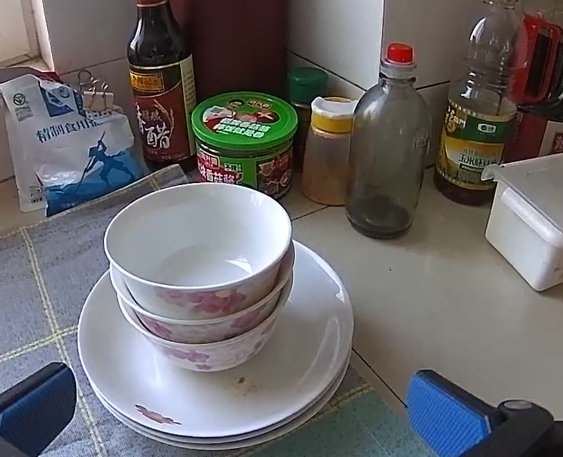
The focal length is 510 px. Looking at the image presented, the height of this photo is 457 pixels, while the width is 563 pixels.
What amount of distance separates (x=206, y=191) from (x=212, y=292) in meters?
0.091

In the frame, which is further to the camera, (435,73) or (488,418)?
(435,73)

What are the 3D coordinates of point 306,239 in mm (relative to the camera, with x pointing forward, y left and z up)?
(471, -22, -10)

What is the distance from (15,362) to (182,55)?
12.99 inches

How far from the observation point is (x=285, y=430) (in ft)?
0.955

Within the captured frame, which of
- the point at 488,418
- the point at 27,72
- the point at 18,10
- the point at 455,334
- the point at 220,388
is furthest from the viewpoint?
the point at 18,10

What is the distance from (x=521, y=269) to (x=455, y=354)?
4.79 inches

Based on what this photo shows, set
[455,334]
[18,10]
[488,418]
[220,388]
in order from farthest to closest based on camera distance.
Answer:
1. [18,10]
2. [455,334]
3. [220,388]
4. [488,418]

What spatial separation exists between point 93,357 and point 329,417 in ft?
0.528

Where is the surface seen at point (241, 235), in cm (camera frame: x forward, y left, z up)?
(33.7, 2.6, -0.4)

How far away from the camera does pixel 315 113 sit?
0.474 meters

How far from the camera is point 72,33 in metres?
0.527

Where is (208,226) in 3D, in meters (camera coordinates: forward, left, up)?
(0.341, 0.048, 0.001)

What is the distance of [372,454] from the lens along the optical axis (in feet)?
0.964

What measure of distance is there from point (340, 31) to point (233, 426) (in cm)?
38.2

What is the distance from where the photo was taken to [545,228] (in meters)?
0.372

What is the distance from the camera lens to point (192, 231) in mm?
339

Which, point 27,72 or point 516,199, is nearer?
point 516,199

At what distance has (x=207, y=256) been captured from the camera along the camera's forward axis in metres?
0.337

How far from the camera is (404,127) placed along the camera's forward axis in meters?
0.407

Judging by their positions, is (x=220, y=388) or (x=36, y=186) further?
(x=36, y=186)

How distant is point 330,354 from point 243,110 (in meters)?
0.277

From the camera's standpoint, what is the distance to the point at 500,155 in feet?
1.590
